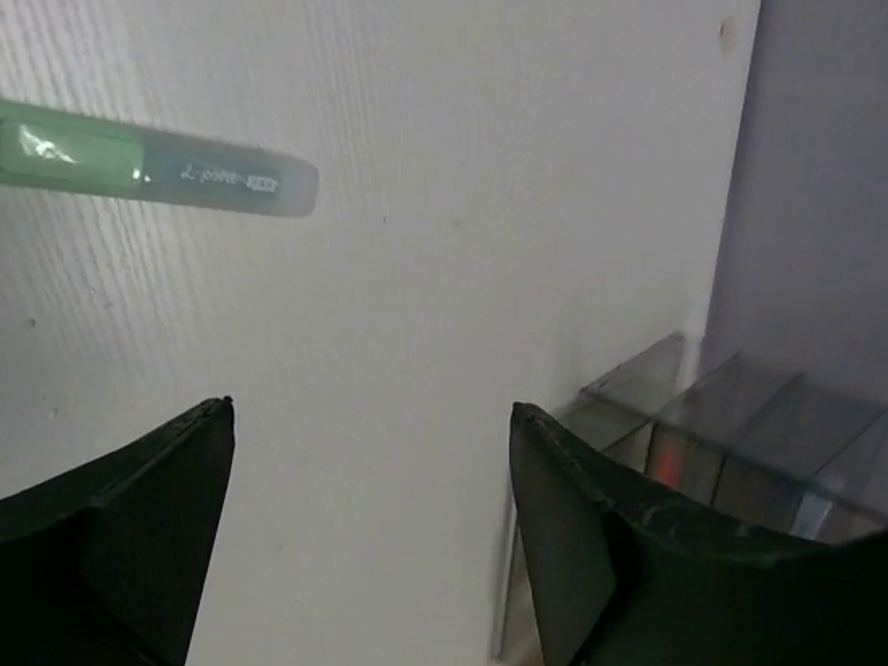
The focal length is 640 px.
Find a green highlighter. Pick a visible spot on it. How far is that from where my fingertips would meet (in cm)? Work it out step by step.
Where the fingertips would meet: at (367, 413), depth ≈ 14.9 cm
Green highlighter: at (28, 145), depth ≈ 17.6 cm
Forward = object depth − fingertip depth = 17.6 − 14.9 = 2.7 cm
Right of the fingertips ≈ -9.6 cm
Down from the fingertips ≈ -7.2 cm
Straight-line distance = √(forward² + right² + down²) = √(2.7² + (-9.6)² + (-7.2)²) = 12.3 cm
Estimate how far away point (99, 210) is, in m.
0.212
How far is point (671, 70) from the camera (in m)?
0.434
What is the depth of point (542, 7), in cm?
32.7
